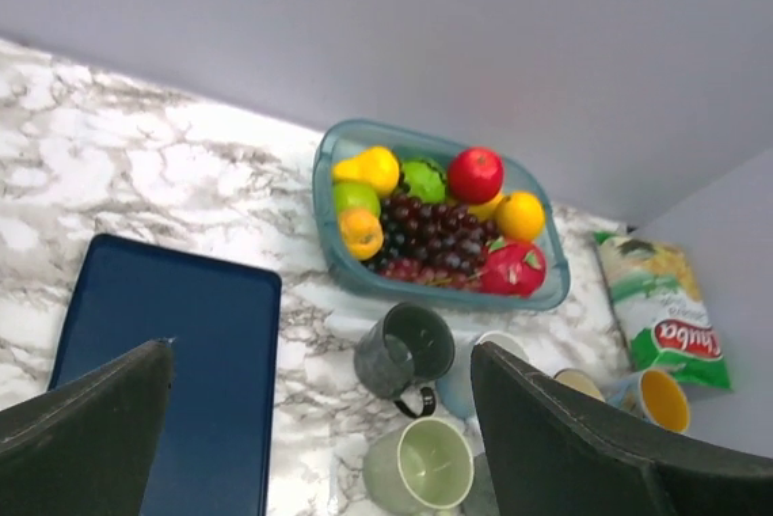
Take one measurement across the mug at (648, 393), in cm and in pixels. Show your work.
Actual size ≈ 9.4 cm
Endpoints: (620, 380), (689, 411)
Size in pixels = √((689 - 620)² + (411 - 380)²) = 76 px
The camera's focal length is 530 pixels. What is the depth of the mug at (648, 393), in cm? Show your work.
Depth = focal length · actual size / size in pixels = 530 · 9.4 / 76 = 65.6 cm
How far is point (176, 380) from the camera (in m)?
0.540
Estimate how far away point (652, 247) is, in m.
0.861
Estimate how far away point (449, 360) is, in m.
0.581
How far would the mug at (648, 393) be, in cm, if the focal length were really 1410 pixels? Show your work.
Depth = focal length · actual size / size in pixels = 1410 · 9.4 / 76 = 174.4 cm
